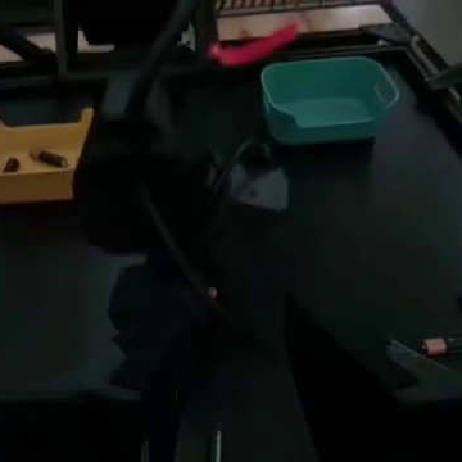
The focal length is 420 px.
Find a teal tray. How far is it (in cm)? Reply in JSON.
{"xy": [329, 96], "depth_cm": 56.7}
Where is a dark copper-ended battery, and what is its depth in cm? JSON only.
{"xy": [461, 344], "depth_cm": 35.4}
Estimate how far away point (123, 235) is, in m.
0.20
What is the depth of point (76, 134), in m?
0.51
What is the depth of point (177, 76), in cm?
20.6
